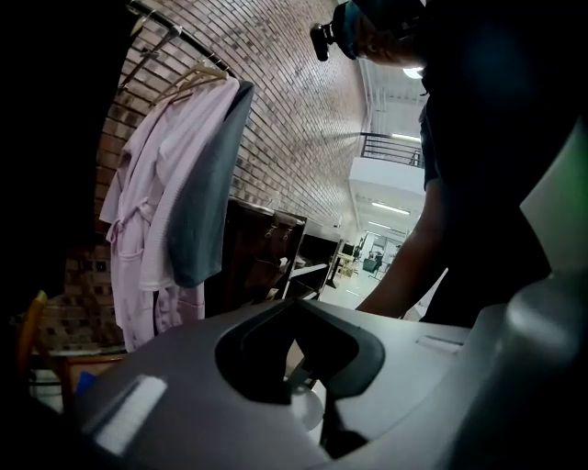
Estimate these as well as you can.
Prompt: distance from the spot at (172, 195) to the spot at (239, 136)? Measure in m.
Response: 0.188 m

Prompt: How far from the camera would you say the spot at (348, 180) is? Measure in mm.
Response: 3037 mm

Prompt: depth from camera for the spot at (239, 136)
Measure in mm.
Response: 259 mm

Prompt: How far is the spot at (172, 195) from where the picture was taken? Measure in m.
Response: 0.191 m

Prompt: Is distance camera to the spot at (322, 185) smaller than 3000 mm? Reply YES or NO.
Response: YES

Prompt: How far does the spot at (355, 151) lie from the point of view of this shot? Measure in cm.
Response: 288.0 cm

